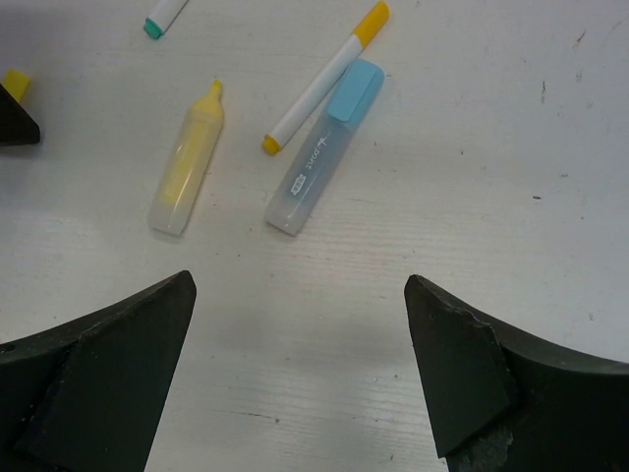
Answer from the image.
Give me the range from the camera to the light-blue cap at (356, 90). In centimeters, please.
23.2 centimeters.
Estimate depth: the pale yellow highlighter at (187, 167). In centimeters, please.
23.6 centimeters.
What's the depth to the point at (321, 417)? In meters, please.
0.218 meters.
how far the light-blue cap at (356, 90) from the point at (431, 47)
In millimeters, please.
65 millimeters.
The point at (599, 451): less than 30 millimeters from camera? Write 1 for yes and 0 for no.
0
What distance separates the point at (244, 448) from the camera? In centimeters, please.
21.8 centimeters.
